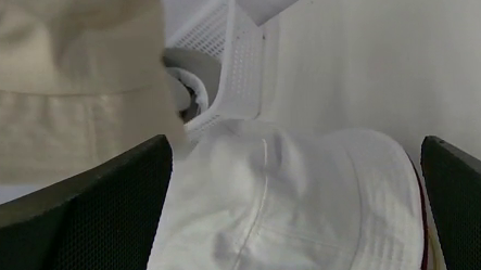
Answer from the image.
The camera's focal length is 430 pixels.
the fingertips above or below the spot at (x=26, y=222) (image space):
above
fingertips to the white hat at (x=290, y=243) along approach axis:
17 millimetres
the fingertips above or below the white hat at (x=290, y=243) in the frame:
above
